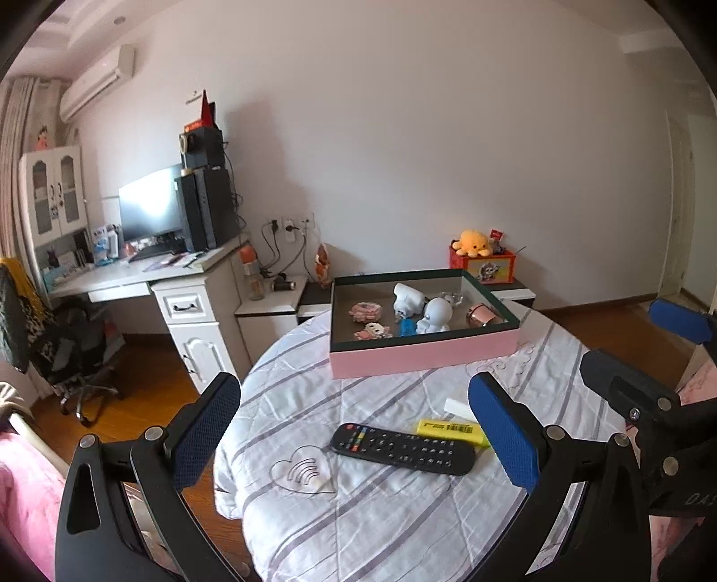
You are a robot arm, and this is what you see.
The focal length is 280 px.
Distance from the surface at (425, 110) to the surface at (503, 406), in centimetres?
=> They're about 150.2 cm apart.
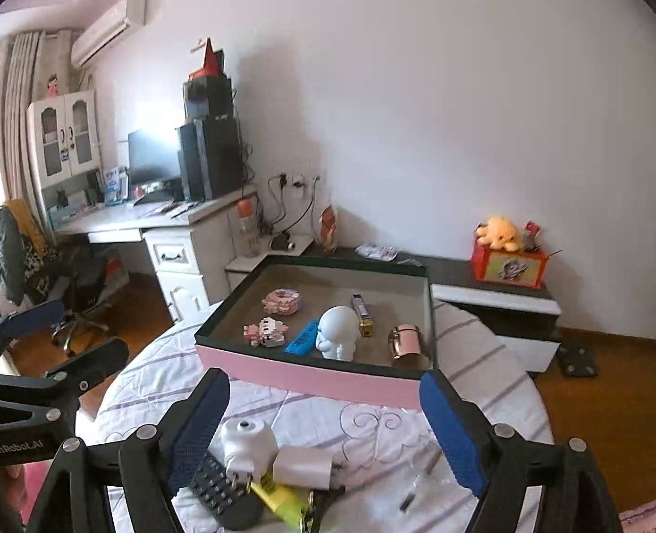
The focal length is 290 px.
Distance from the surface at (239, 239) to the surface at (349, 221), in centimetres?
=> They're about 52.9 cm apart.
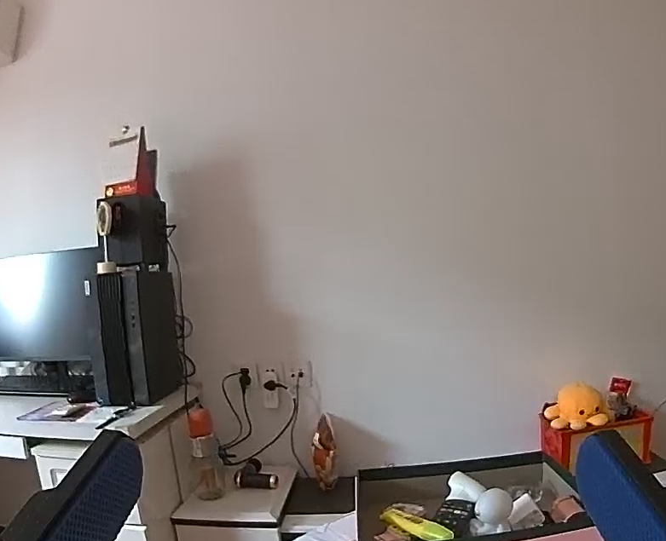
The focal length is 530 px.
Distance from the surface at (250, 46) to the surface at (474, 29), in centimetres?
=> They're about 77.8 cm apart.
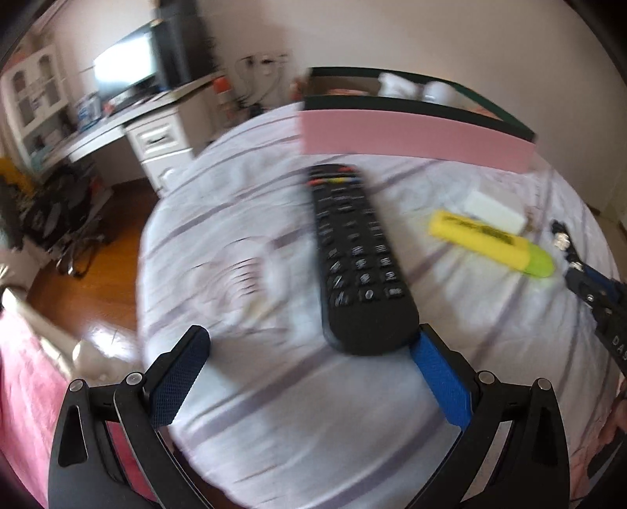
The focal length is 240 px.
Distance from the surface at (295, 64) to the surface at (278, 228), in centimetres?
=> They're about 125.2 cm apart.
